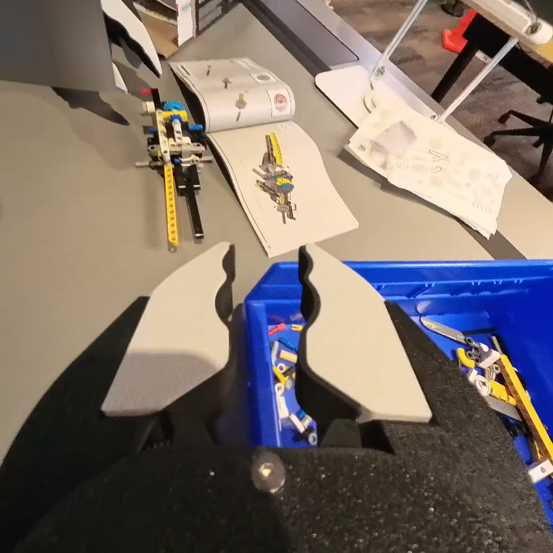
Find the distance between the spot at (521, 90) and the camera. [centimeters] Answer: 251.0 centimetres.
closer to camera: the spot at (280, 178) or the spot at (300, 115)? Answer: The spot at (280, 178).
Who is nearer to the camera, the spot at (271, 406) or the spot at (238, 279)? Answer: The spot at (271, 406).
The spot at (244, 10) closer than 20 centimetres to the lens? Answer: No.
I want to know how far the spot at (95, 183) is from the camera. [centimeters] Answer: 31.2 centimetres.
